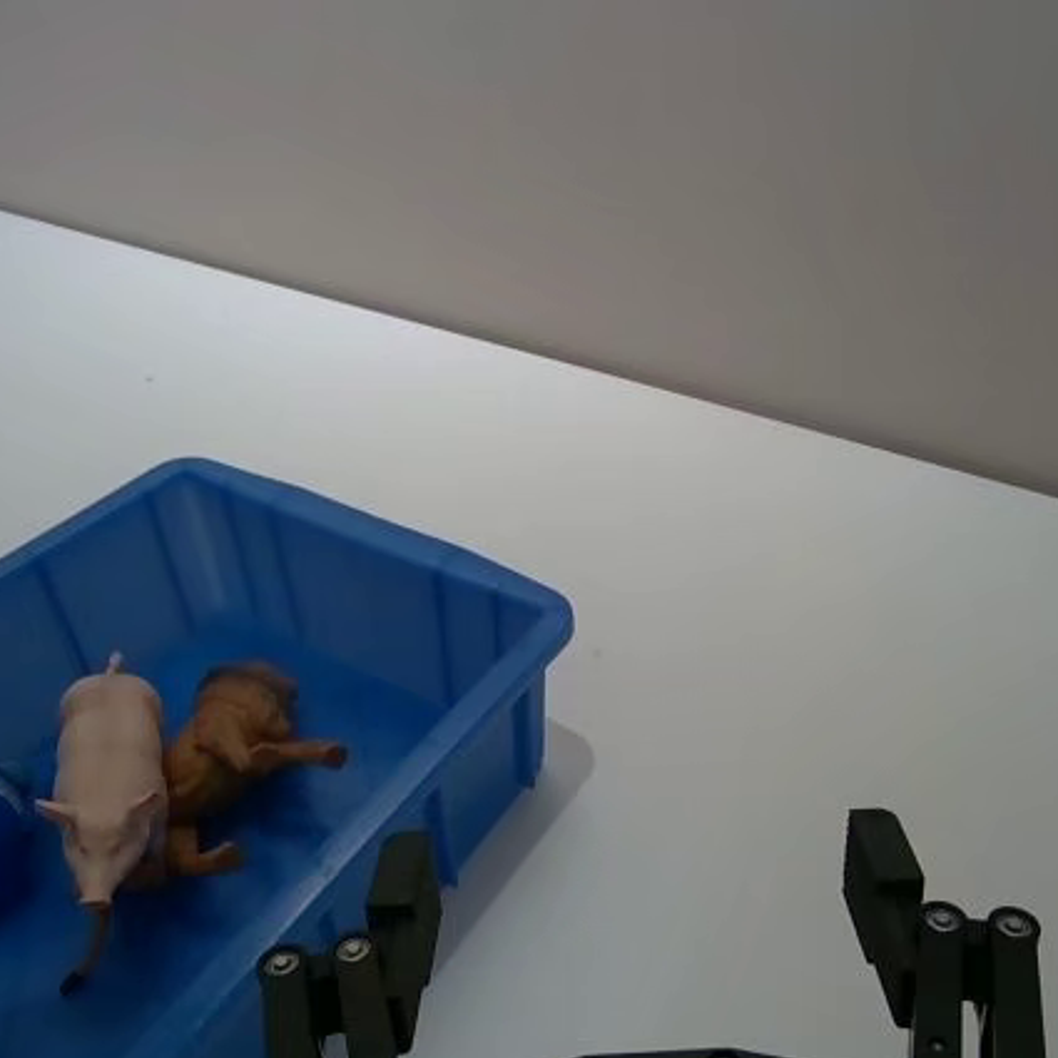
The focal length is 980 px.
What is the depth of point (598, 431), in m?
0.541
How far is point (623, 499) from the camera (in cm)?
49.3
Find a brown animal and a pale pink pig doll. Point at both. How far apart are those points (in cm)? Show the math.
Brown animal: at (237, 740), depth ≈ 31.5 cm
Pale pink pig doll: at (110, 797), depth ≈ 27.0 cm
Offset across the image ≈ 2.1 cm
Depth offset = 31.5 - 27.0 = 4.5 cm
Total distance = √(offset across the image² + depth offset²) = √(2.1² + 4.5²) = 5.0 cm
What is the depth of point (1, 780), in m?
0.302
